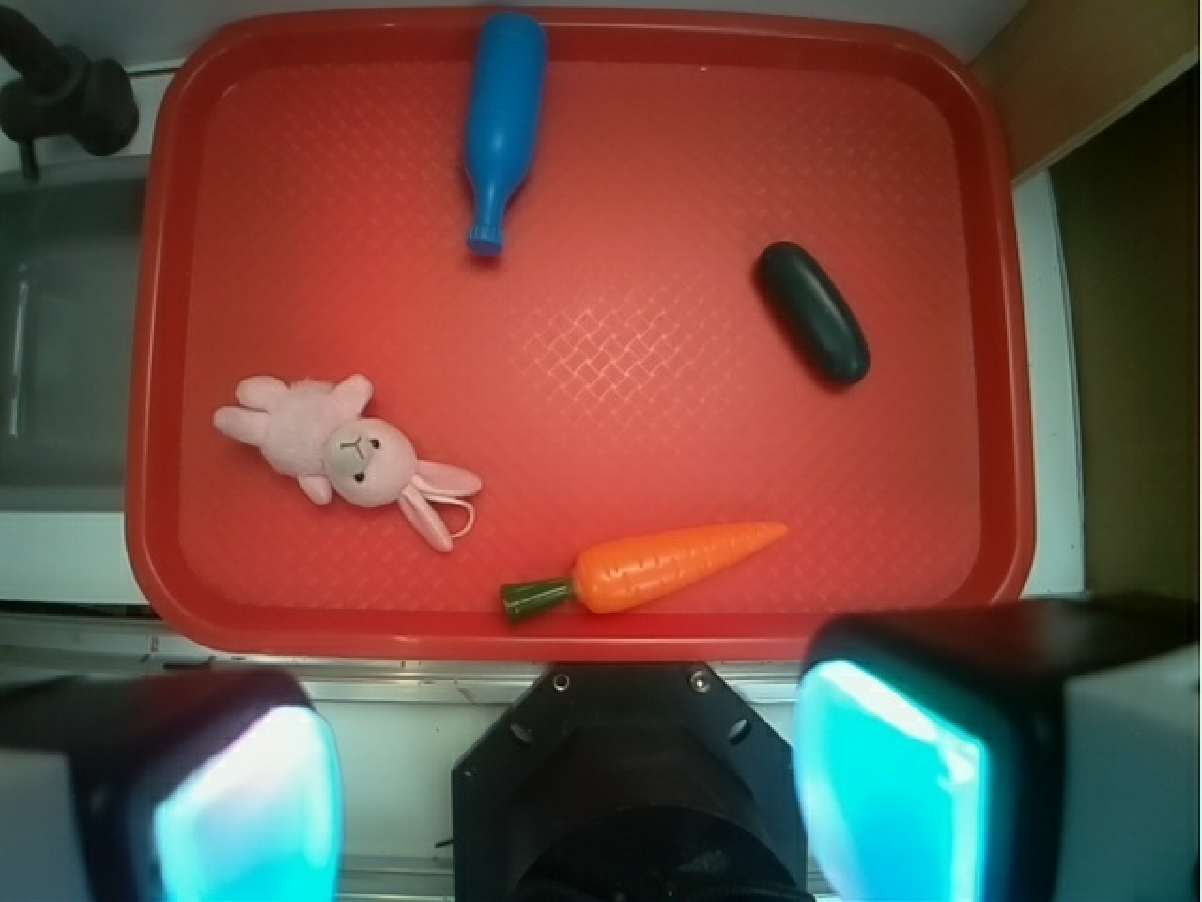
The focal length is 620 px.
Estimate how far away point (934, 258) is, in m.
0.295
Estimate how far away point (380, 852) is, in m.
0.279
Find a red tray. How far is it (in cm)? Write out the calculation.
Location: (977, 280)
Opposite edges: (136, 336), (1022, 336)
Size in the image = 1022 - 136 = 886 px
Physical size: about 41.7 cm
Depth = focal length * physical size / size in the image = 620 * 41.7 / 886 = 29.2 cm
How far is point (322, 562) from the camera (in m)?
0.284
